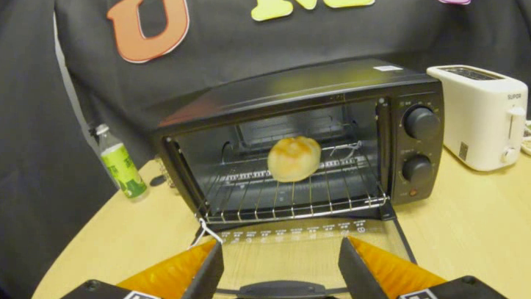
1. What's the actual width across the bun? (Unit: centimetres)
6.2 centimeters.
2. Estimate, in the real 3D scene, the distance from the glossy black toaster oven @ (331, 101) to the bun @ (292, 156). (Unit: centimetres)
9.2 centimeters.
